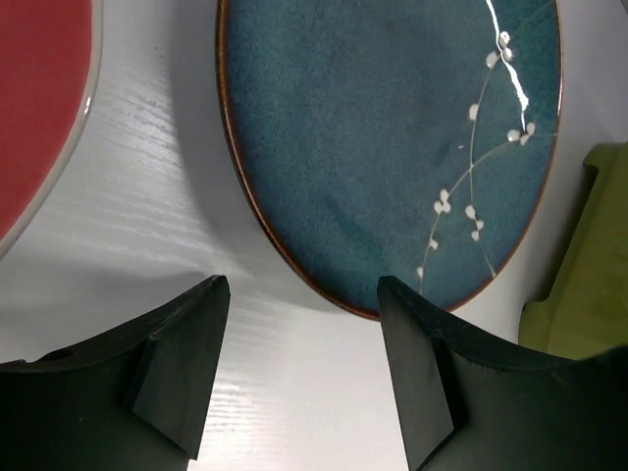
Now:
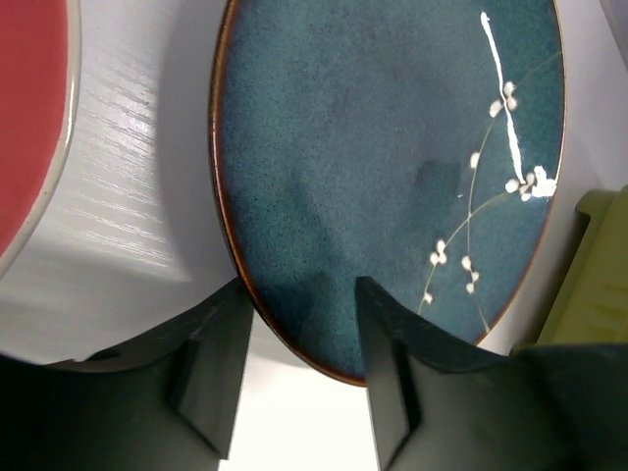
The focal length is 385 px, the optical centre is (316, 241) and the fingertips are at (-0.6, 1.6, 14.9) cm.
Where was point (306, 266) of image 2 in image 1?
[313, 206]
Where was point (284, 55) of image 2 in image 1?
[281, 6]
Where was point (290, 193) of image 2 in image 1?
[295, 137]
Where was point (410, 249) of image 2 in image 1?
[414, 197]
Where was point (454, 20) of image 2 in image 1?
out of view
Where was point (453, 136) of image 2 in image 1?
[451, 88]
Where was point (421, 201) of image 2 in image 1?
[422, 151]
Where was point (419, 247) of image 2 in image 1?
[422, 196]
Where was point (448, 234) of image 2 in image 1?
[451, 183]
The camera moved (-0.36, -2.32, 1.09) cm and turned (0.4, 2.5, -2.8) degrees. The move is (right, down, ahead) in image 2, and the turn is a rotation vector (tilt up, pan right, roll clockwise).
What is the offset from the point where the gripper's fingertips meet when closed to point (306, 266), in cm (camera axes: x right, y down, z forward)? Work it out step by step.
Match in image 1: (313, 206)
Lens distortion: small
Without the rotation = (313, 206) rotated by (-0.4, -2.5, 2.8) degrees = (298, 208)
Shift in y = 208 - 266 = -58 px
Pixels from centre = 208 - 241 = -33 px
Depth = (focal length × move down - pixels from centre × move ahead) / shift = (385 × (-2.32) - (-33) × 1.09) / (-58) = (-893.2 - (-35.97)) / (-58) = -857.23 / (-58) = 14.8 cm
Right of the camera = (x - centre x) × depth / focal length = (306 - 316) × 14.8 / 385 = -0.4 cm
Down from the camera = (y - centre y) × depth / focal length = (266 - 241) × 14.8 / 385 = 1.0 cm
Offset = (right, down, depth) - fingertips = (-0.4, 1.0, 14.8) - (-0.6, 1.6, 14.9) = (0.2, -0.6, -0.1) cm
Between the fingers? yes
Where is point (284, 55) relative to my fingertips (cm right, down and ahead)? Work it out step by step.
Match in image 1: (281, 6)
Lens distortion: small
Without the rotation = (281, 6) rotated by (-0.4, -2.5, 2.8) degrees = (276, 7)
Shift in y = 7 - 55 = -48 px
Pixels from centre = 7 - 241 = -234 px
Depth = (focal length × move down - pixels from centre × move ahead) / shift = (385 × (-2.32) - (-234) × 1.09) / (-48) = (-893.2 - (-255.06)) / (-48) = -638.14 / (-48) = 13.3 cm
Right of the camera = (x - centre x) × depth / focal length = (284 - 316) × 13.3 / 385 = -1.1 cm
Down from the camera = (y - centre y) × depth / focal length = (55 - 241) × 13.3 / 385 = -6.4 cm
Offset = (right, down, depth) - fingertips = (-1.1, -6.4, 13.3) - (-0.6, 1.6, 14.9) = (-0.5, -8.0, -1.6) cm
Between the fingers? no
